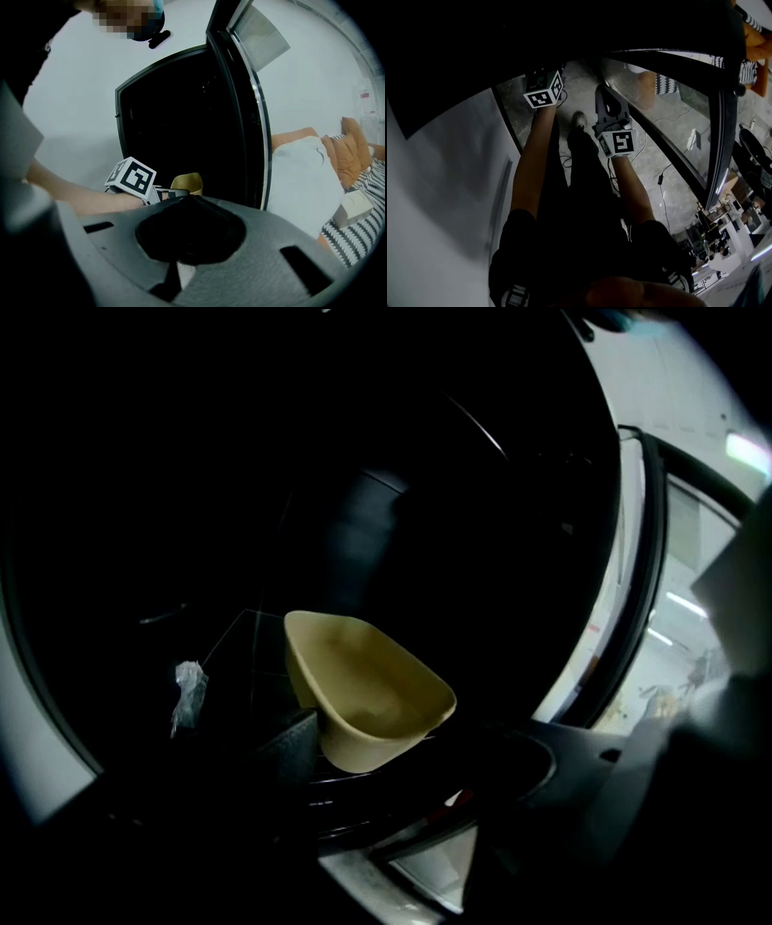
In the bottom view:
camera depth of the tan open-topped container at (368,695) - 138 mm
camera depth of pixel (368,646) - 170 mm
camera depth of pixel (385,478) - 217 mm
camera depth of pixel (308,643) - 154 mm
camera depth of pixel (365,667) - 159 mm
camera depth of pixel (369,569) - 267 mm
